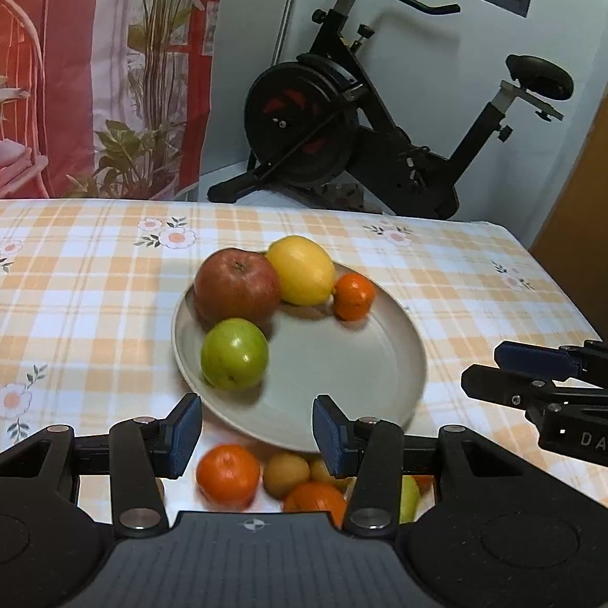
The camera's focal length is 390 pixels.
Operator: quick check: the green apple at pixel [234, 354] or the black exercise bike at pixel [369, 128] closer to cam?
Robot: That would be the green apple.
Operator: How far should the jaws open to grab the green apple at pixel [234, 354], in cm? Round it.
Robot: About 4 cm across.
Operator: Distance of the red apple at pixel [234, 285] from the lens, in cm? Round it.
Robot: Approximately 27 cm.
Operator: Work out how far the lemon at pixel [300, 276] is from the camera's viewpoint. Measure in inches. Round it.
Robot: I'd estimate 12 in.
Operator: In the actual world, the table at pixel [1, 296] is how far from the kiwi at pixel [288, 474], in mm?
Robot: Around 286 mm.
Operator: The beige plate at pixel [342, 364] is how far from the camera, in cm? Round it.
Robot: It's 30 cm away.
